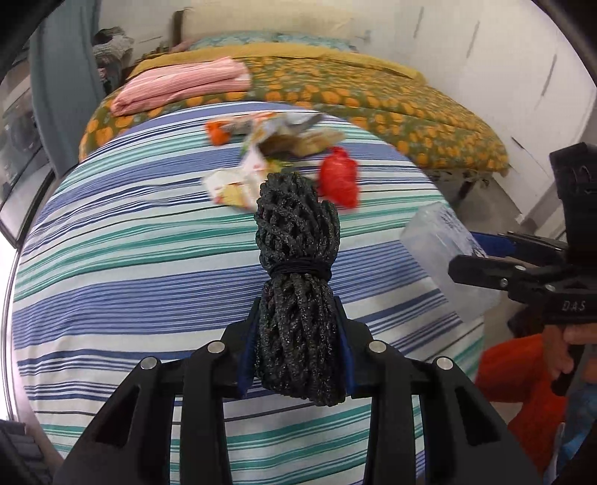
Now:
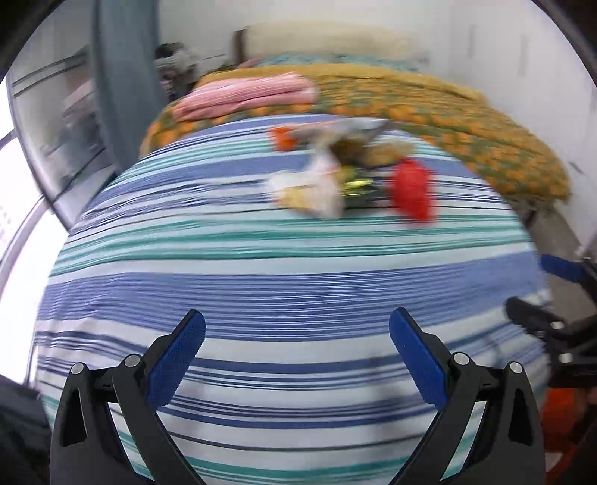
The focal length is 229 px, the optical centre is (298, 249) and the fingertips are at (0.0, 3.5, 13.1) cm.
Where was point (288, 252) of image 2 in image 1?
[231, 247]
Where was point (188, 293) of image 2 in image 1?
[150, 295]
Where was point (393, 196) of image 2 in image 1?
[323, 186]
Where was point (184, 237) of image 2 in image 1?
[136, 243]
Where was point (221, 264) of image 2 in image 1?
[174, 265]
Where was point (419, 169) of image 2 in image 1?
[347, 159]
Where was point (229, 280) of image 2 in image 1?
[183, 279]
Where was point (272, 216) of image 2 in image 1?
[213, 214]
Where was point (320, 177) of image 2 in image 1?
[255, 174]
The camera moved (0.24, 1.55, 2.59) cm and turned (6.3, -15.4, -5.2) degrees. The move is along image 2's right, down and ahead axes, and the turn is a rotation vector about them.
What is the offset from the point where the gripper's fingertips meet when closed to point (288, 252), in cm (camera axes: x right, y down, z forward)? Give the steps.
In image 1: (231, 247)
Lens distortion: small
With the camera's turn undone = (231, 247) rotated by (-6.3, 15.4, 5.2) degrees = (294, 269)
Disparity in y = 269 - 252 = 17 px
Pixels from centre = 269 - 249 = 20 px
Depth = (focal length * move down - pixels from centre * move ahead) / disparity = (229 * 1.55 - 20 * 2.59) / 17 = (354.95 - 51.8) / 17 = 303.15 / 17 = 17.8 cm
Right of the camera = (x - centre x) * depth / focal length = (288 - 298) * 17.8 / 229 = -0.8 cm
Down from the camera = (y - centre y) * depth / focal length = (252 - 249) * 17.8 / 229 = 0.2 cm
Offset = (right, down, depth) - fingertips = (-0.8, 0.2, 17.8) - (0.0, 3.5, 13.1) = (-0.8, -3.3, 4.7) cm
Between the fingers? no
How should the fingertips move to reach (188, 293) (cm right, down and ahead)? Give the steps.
In image 1: (150, 295)
Lens distortion: too large to triangulate
Depth ~ 15.8 cm
Right of the camera ~ -8.4 cm
Down from the camera ~ 3.3 cm
Offset = (right, down, depth) - fingertips = (-8.4, 3.3, 15.8) - (0.0, 3.5, 13.1) = (-8.4, -0.2, 2.7) cm
Between the fingers? no
